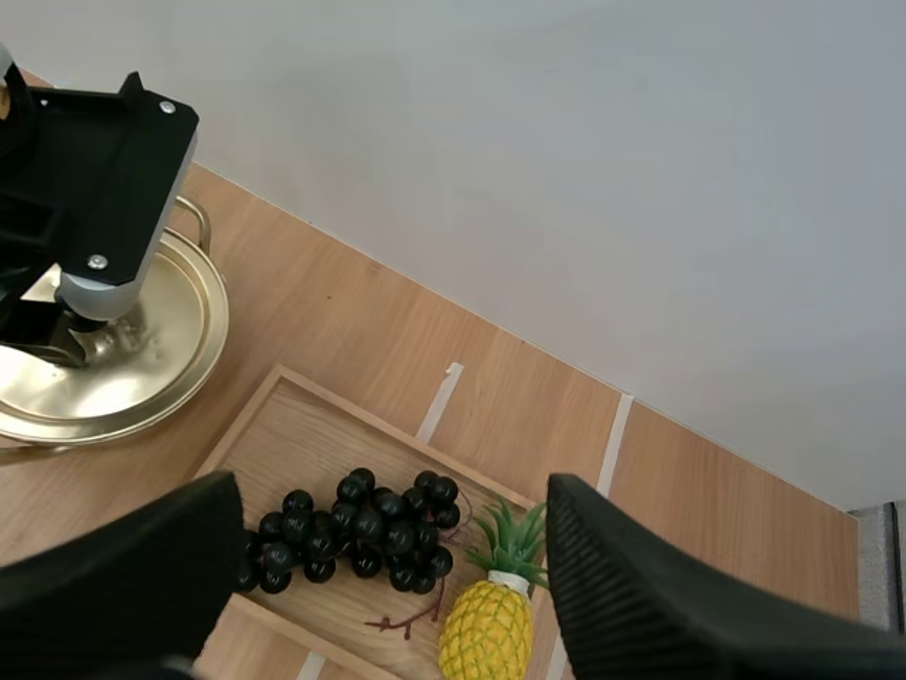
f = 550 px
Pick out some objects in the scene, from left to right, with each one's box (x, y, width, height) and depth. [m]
- gold metal tray: [0, 230, 229, 216], 0.352 m
- wooden tray: [198, 367, 336, 313], 0.422 m
- yellow toy pineapple: [440, 500, 108, 180], 0.343 m

